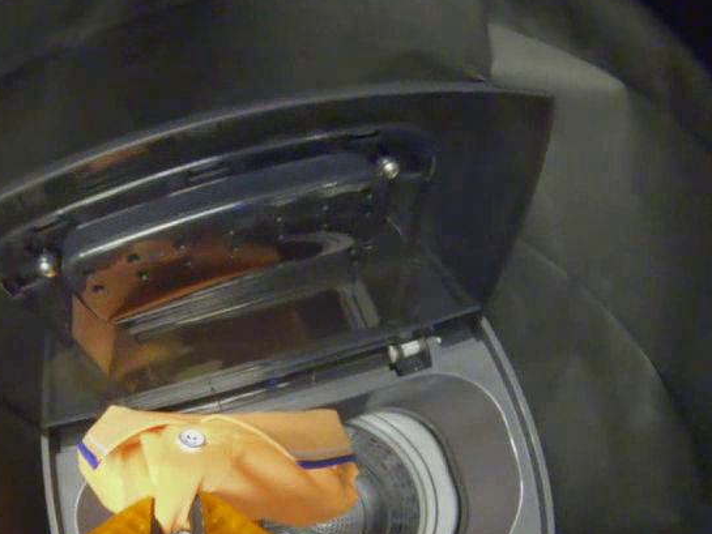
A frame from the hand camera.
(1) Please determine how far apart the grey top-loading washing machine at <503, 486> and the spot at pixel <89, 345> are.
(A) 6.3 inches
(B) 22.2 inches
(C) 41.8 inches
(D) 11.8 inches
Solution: (D)
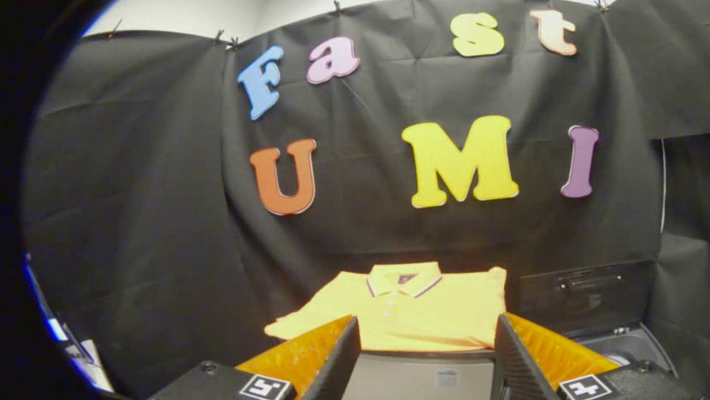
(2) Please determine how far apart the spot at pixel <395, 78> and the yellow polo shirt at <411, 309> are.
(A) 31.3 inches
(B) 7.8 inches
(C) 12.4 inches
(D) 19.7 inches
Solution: (A)
